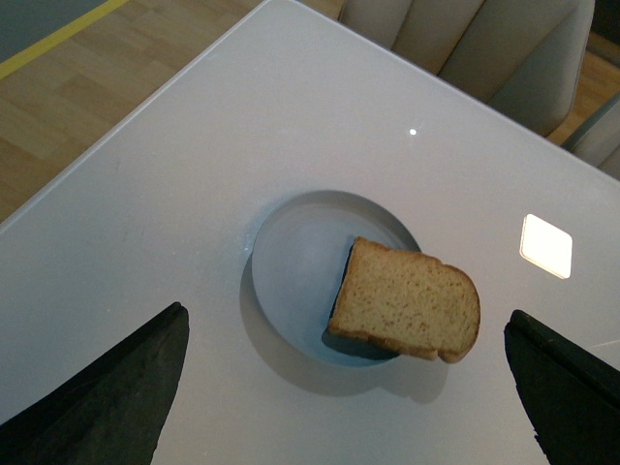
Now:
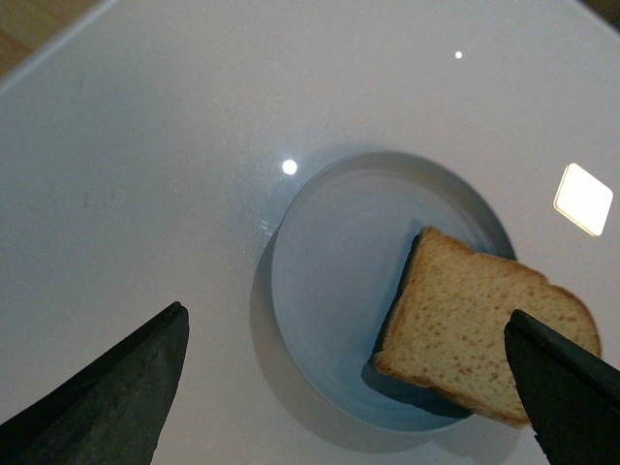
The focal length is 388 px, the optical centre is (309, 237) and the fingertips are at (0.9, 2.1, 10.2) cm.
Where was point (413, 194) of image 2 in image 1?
[347, 218]
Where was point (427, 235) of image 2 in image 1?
[357, 242]
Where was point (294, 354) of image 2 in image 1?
[273, 325]
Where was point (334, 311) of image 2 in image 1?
[298, 298]
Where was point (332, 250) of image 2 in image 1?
[293, 258]
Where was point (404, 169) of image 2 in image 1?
[338, 201]
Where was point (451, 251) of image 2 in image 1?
[375, 250]
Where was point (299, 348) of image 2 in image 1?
[277, 324]
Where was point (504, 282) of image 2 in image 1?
[411, 266]
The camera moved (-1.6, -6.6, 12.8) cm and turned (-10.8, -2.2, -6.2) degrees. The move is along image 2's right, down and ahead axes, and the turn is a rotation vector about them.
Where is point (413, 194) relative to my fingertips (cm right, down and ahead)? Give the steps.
Match in image 1: (347, 218)
Lens distortion: small
With the camera's turn undone = (347, 218) rotated by (10.8, 2.2, 6.2) degrees = (369, 148)
Shift in y = 148 − 194 = -46 px
Pixels from centre = 148 − 237 = -89 px
Depth = (focal length × move down − pixels from centre × move ahead) / shift = (388 × (-6.6) − (-89) × 12.8) / (-46) = (-2560.8 − (-1139.2)) / (-46) = -1421.6 / (-46) = 30.9 cm
Right of the camera = (x − centre x) × depth / focal length = (413 − 309) × 30.9 / 388 = 8.3 cm
Down from the camera = (y − centre y) × depth / focal length = (194 − 237) × 30.9 / 388 = -3.4 cm
From the fingertips = (right, down, depth) − fingertips = (8.3, -3.4, 30.9) − (0.9, 2.1, 10.2) = (7.4, -5.5, 20.7) cm
If I closed now, would that point be between the fingertips? no
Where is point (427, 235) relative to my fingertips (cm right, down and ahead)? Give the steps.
Match in image 1: (357, 242)
Lens distortion: small
With the camera's turn undone = (357, 242) rotated by (10.8, 2.2, 6.2) degrees = (376, 174)
Shift in y = 174 − 235 = -61 px
Pixels from centre = 174 − 237 = -63 px
Depth = (focal length × move down − pixels from centre × move ahead) / shift = (388 × (-6.6) − (-63) × 12.8) / (-61) = (-2560.8 − (-806.4)) / (-61) = -1754.4 / (-61) = 28.8 cm
Right of the camera = (x − centre x) × depth / focal length = (427 − 309) × 28.8 / 388 = 8.8 cm
Down from the camera = (y − centre y) × depth / focal length = (235 − 237) × 28.8 / 388 = -0.1 cm
From the fingertips = (right, down, depth) − fingertips = (8.8, -0.1, 28.8) − (0.9, 2.1, 10.2) = (7.9, -2.2, 18.6) cm
If I closed now, would that point be between the fingertips? no
